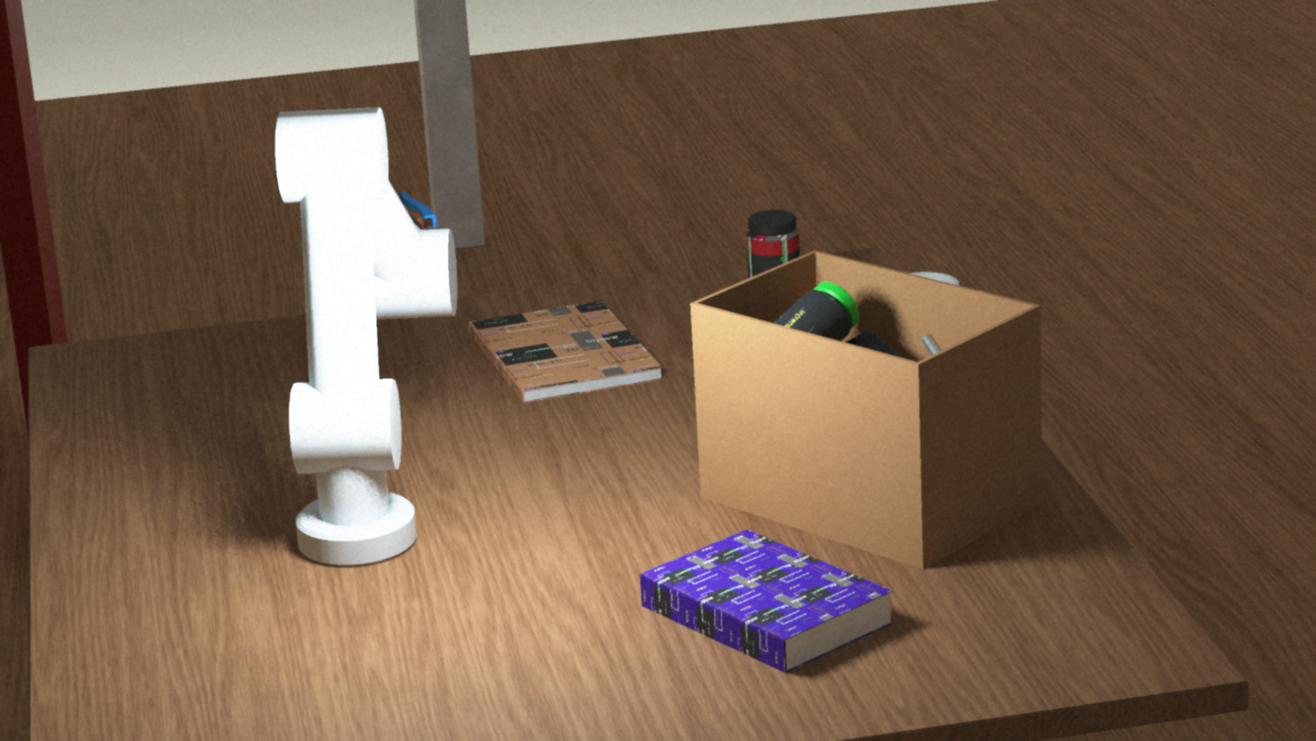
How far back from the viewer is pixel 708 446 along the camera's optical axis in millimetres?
3105

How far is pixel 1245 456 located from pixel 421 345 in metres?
1.906

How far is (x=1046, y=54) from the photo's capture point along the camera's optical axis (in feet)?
24.254

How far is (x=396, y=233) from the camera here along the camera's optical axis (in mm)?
3075

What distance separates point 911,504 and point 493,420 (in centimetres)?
62.7

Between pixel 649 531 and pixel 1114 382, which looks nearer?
pixel 649 531

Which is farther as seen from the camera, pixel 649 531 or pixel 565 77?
pixel 565 77

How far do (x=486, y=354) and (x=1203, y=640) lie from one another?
110.7 centimetres

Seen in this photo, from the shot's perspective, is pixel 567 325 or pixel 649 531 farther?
pixel 567 325

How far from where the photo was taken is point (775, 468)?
3045 millimetres

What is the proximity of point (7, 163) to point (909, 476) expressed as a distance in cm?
211.5

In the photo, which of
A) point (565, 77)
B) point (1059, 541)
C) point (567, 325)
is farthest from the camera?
point (565, 77)

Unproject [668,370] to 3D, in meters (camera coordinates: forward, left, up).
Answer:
(3.483, -0.013, -0.001)

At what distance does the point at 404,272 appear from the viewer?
10.204 ft

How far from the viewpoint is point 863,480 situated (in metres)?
2.962

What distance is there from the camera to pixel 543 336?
3.571 meters

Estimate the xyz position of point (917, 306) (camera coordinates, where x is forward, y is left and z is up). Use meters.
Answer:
(3.105, -0.274, 0.068)

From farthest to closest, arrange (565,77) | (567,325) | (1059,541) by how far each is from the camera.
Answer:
(565,77), (567,325), (1059,541)

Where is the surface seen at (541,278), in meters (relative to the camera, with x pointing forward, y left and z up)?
(6.031, 0.238, 0.188)

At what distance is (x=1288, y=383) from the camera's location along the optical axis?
5294 mm

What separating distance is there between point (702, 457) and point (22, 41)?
2272mm

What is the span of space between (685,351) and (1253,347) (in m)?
2.203

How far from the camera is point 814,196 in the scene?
6.437m
